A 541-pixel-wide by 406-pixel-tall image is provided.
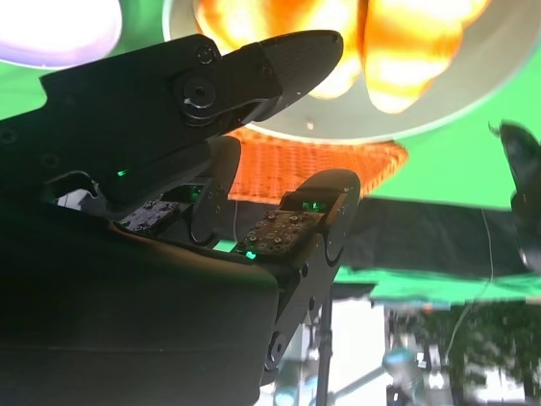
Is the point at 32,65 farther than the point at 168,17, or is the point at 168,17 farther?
the point at 32,65

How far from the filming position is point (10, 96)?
43.6 cm

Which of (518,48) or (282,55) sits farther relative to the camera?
(518,48)

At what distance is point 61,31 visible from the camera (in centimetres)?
31.7

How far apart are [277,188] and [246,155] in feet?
0.190

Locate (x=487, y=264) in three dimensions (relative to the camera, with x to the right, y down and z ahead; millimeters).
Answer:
(563, 158, 949)

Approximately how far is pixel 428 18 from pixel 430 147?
0.336 metres

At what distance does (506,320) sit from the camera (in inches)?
145.46

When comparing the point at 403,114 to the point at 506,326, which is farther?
the point at 506,326

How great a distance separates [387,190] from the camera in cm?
63.4

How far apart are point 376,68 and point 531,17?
0.264 ft

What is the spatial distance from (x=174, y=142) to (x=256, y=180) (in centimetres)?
40.2

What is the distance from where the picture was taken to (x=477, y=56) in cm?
23.7

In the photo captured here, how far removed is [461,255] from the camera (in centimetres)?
94.9

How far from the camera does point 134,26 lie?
31.3 cm

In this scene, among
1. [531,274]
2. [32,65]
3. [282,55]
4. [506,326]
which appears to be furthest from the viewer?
[506,326]

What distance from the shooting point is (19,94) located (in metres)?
0.430

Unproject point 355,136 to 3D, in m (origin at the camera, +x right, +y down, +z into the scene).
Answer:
(0.068, -0.054, 0.296)

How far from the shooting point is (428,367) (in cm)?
112.7

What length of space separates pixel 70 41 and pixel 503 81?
0.339 m

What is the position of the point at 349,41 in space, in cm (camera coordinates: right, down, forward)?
(4.5, -9.1, 20.7)

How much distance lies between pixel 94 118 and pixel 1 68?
0.419 metres

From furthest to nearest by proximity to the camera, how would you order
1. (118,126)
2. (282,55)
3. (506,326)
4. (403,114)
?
1. (506,326)
2. (403,114)
3. (282,55)
4. (118,126)
